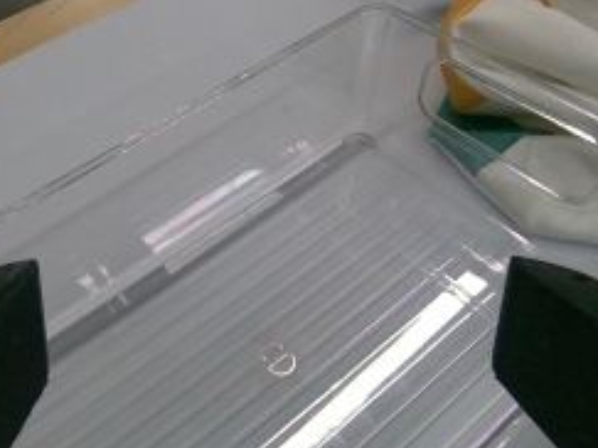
- What margin of depth does point column 45, row 107 have over point column 550, row 353?
1: 14.2 inches 2: 9.2 inches
- 2
- Please tell me the depth of point column 82, row 412 as seen from the camera.
1: 13.9 inches 2: 8.1 inches
- 2
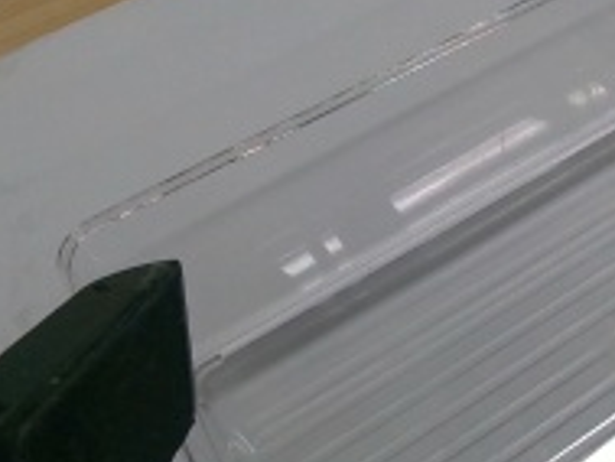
- What margin of depth does point column 1, row 27 have over point column 27, row 200?
1: 4.4 inches 2: 2.3 inches
- 1
- Please tell me the depth of point column 538, row 326 as seen from the camera.
1: 8.6 inches 2: 29.8 inches 3: 16.0 inches 4: 55.6 inches
- 1
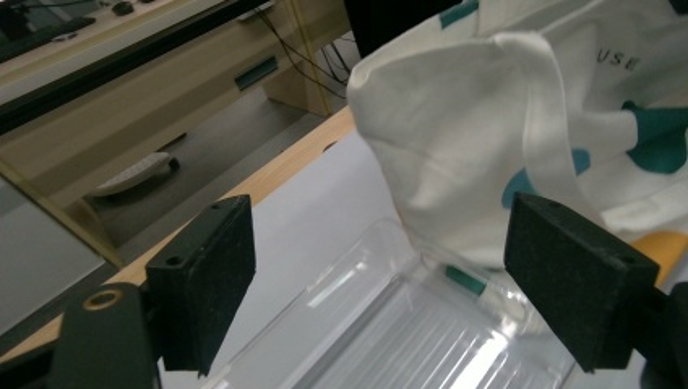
- What margin of depth does point column 34, row 51 have over point column 49, row 337?
1: 31.6 inches 2: 63.2 inches
- 1
- Please tell me the depth of point column 101, row 148 as seen from the camera.
1: 47.8 inches 2: 24.4 inches
- 1
